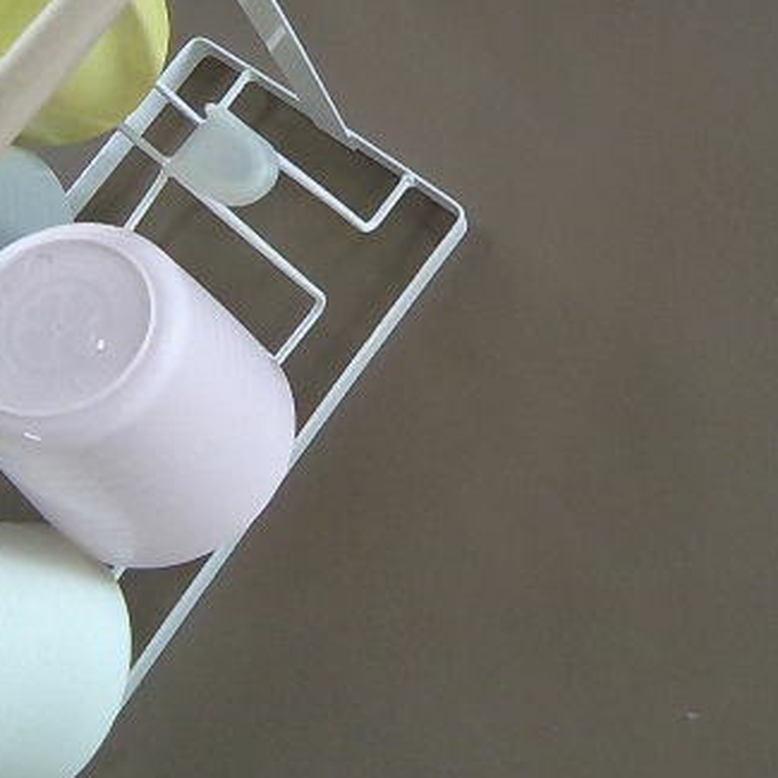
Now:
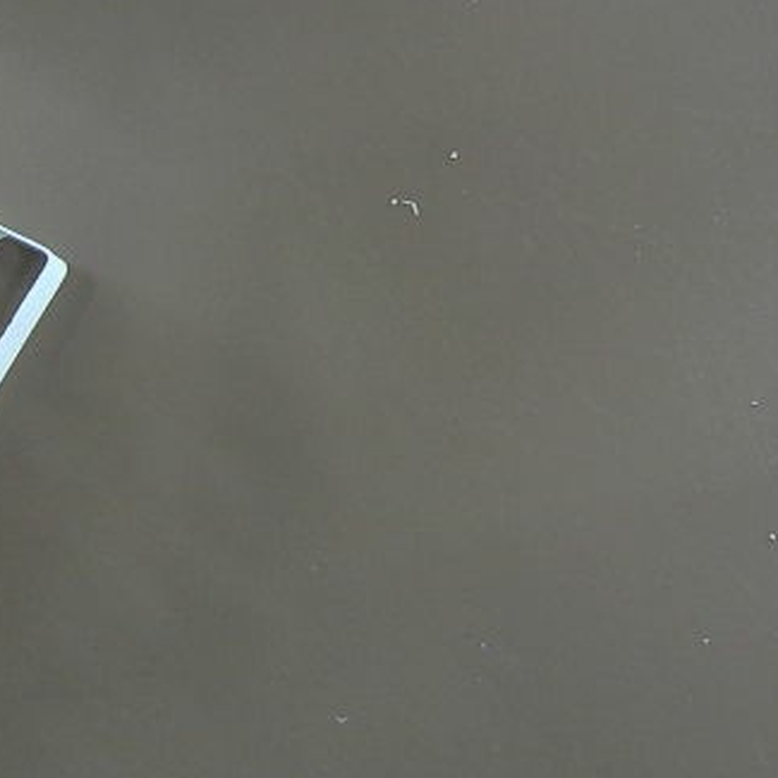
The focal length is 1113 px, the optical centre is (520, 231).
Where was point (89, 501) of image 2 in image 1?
[470, 456]
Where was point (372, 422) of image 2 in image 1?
[749, 430]
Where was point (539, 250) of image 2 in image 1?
out of view
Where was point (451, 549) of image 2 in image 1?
out of view
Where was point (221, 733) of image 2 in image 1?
[576, 703]
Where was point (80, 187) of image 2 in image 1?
[486, 149]
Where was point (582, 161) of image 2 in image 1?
out of view
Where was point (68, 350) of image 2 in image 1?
[462, 306]
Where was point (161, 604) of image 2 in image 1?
[530, 568]
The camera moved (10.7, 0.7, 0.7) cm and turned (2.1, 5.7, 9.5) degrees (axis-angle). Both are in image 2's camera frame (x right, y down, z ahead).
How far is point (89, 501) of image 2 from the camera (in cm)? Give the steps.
Same point in image 1: (470, 456)
Lens distortion: small
Without the rotation = (470, 456) rotated by (-2.1, -5.7, -9.5) degrees = (400, 515)
Disparity in x = 400 - 89 = 311 px
Pixels from centre = 400 - 520 = -120 px
Depth = (focal length * move right - pixels from centre * move ahead) / disparity = (1113 * 10.7 - (-120) * 0.7) / 311 = (11909.1 - (-84)) / 311 = 11993.1 / 311 = 38.6 cm
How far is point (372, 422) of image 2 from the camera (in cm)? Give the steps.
Same point in image 1: (749, 430)
Lens distortion: small
Without the rotation = (749, 430) rotated by (-2.1, -5.7, -9.5) degrees = (670, 437)
Disparity in x = 670 - 372 = 298 px
Pixels from centre = 670 - 520 = 150 px
Depth = (focal length * move right - pixels from centre * move ahead) / disparity = (1113 * 10.7 - 150 * 0.7) / 298 = (11909.1 - 105) / 298 = 11804.1 / 298 = 39.6 cm
